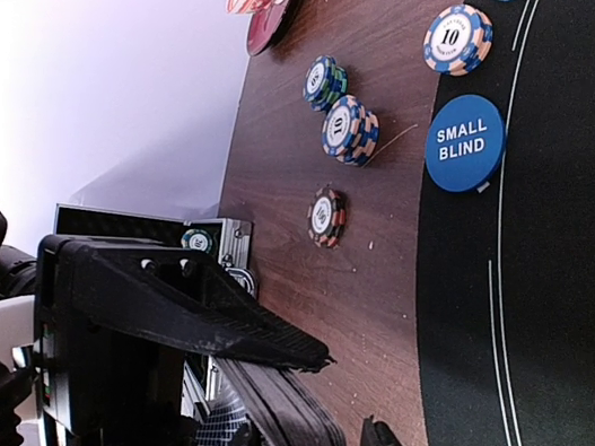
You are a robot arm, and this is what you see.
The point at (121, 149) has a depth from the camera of 54.1 cm.
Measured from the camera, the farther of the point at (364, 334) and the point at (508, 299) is the point at (364, 334).
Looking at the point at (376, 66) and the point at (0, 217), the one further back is the point at (376, 66).
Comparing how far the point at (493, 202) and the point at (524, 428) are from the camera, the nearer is the point at (524, 428).
